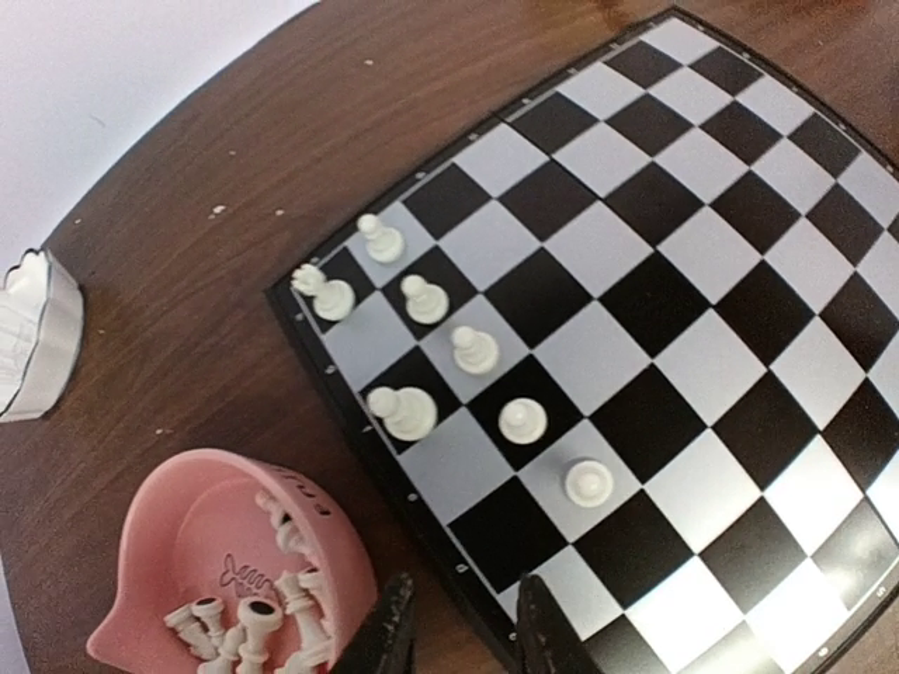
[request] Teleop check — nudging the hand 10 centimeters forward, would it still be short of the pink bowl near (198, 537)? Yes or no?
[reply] No
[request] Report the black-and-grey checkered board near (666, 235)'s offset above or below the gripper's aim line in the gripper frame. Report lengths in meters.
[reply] up: 0.057
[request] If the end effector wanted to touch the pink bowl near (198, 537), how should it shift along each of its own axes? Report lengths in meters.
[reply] left: 0.131, down: 0.077 and forward: 0.076
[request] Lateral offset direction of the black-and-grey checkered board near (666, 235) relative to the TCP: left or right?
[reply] right
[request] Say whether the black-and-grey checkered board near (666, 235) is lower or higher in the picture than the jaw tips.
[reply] Higher
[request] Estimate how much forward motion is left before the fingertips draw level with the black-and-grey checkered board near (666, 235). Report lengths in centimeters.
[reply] 11.4
